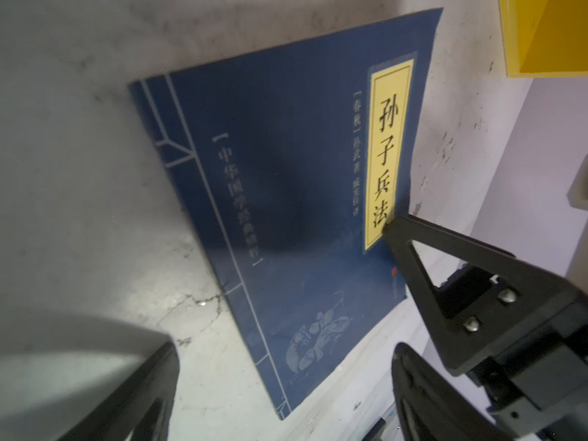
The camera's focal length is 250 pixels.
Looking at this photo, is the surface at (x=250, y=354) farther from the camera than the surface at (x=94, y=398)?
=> Yes
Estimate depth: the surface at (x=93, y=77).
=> 5.7 cm
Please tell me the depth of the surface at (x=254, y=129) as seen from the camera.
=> 8.3 cm
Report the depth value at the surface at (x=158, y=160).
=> 7.2 cm
